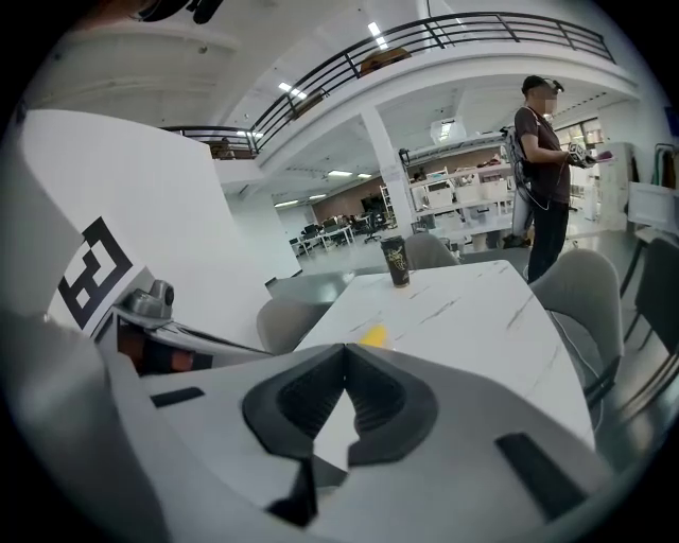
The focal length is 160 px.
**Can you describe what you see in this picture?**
Beyond my gripper is a white marble-patterned table with gray chairs around it, in a large open workspace where a person in a cap stands and a railed upper level runs overhead.

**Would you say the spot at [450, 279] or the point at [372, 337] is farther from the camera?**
Probably the spot at [450, 279].

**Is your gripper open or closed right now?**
The fingertips look closed.

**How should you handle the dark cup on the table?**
Grip it gently around its sides and keep it upright in case there is liquid inside.

